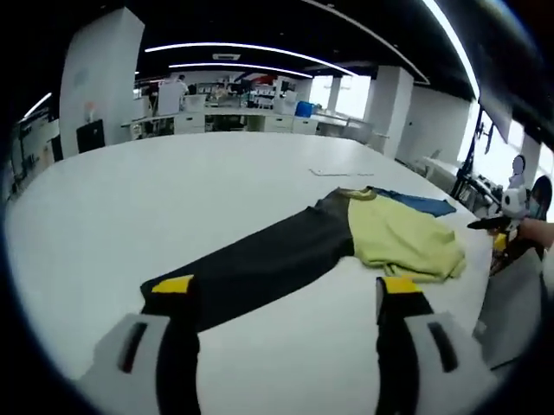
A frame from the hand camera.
Of the surface at (x=364, y=143) and the surface at (x=337, y=102), the one nearer the lens is the surface at (x=364, y=143).
Measured point to point, the surface at (x=293, y=107) and the surface at (x=286, y=143) are 192 cm apart.
The surface at (x=293, y=107) appears at a camera distance of 239 cm.
From where the picture was taken, the surface at (x=286, y=143) is about 83 cm away.
Seen from the camera, the surface at (x=286, y=69) lies at a depth of 576 cm.
Of the pair the surface at (x=321, y=66) and the surface at (x=299, y=102), the one farther out is the surface at (x=321, y=66).
